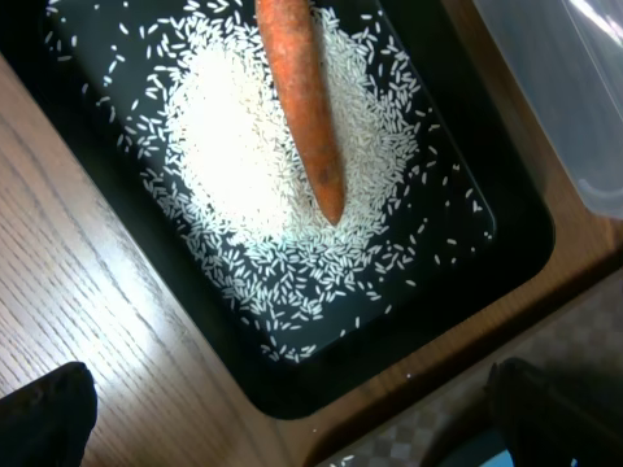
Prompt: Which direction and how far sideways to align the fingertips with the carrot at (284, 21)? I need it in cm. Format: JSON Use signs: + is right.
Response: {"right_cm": -0.2}

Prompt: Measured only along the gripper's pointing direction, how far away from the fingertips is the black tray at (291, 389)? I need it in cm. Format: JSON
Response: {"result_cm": 11.3}

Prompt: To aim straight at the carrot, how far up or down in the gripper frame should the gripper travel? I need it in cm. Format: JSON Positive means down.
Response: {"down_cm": -7.5}

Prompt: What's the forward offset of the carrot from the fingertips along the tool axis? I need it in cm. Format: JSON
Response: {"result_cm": 15.8}

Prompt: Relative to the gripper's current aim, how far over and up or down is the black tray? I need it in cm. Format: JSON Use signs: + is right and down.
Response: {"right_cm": 0.1, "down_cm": 12.1}

